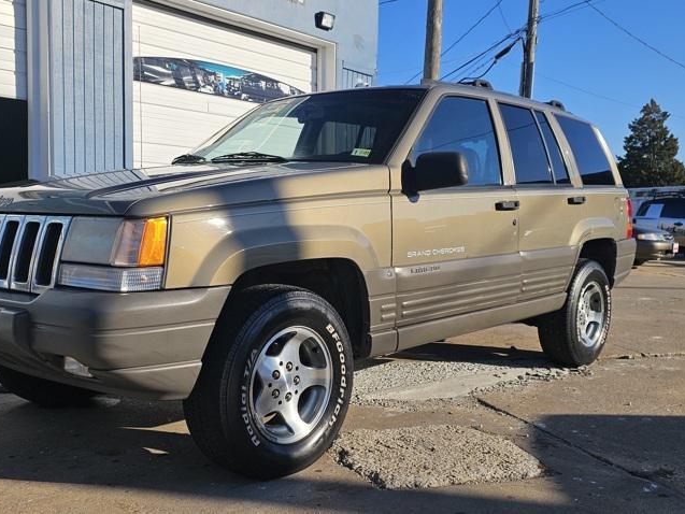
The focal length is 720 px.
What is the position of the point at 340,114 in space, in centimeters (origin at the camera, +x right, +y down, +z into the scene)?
(-1, -84, 424)

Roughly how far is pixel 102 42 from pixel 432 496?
7.55 meters

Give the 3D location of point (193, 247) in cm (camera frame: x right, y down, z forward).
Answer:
(-58, -4, 281)

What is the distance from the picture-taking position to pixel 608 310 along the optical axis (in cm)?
571

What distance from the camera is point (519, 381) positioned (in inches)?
198

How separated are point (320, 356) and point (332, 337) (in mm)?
108

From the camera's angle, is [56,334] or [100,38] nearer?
[56,334]

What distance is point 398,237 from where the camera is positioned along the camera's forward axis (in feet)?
12.0

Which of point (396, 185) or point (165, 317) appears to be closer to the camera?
point (165, 317)

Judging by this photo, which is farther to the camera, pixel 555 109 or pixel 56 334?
pixel 555 109

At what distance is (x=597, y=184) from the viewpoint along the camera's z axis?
5662mm

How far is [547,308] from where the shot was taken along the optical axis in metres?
4.96

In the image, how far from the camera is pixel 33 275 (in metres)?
2.86

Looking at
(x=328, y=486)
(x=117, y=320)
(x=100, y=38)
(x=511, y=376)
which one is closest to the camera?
(x=117, y=320)

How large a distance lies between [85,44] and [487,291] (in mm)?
6393

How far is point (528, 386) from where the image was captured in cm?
489

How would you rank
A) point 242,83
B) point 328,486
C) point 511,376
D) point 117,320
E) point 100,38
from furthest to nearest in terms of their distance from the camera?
point 242,83
point 100,38
point 511,376
point 328,486
point 117,320

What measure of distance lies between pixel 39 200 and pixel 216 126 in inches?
303

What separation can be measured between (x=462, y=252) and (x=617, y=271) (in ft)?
7.66

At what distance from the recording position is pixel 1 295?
2.94 m

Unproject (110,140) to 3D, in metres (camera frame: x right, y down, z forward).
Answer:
(-2.88, -1.45, 8.94)

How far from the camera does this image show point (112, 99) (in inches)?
351

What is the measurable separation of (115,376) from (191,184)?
85 centimetres
